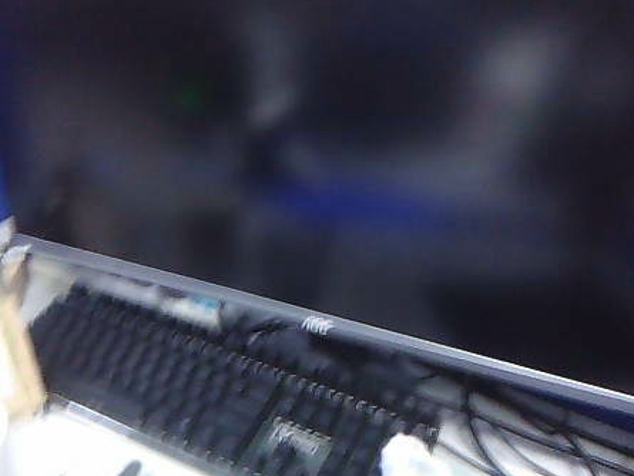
**Question:** how much further is the point at (549, 453) than the point at (164, 57) from the cam
Give it in cm. A rough figure will do.
**Answer:** approximately 14 centimeters

**Question:** Work out how far the point at (428, 0) is from the camera's viewpoint. Give it in cm. A rough figure will do.
**Answer:** approximately 40 centimeters

**Question:** Tell me the distance from the viewpoint to the point at (207, 405). Give it in cm. A rough figure will do.
**Answer:** approximately 60 centimeters

**Question:** Quick sanity check: the point at (84, 419) more than 30 centimeters out from the camera?
**Answer:** yes

**Question:** Quick one: depth of the point at (108, 270) (cm)? A rough figure will do.
**Answer:** approximately 62 centimeters

**Question:** Estimate how far from the lens the point at (500, 334) is. Give it in cm. A rough figure will do.
**Answer:** approximately 51 centimeters

**Question:** Say how far the point at (428, 0) is from the point at (108, 270). Give it in cm. A rough figure will do.
**Answer:** approximately 39 centimeters

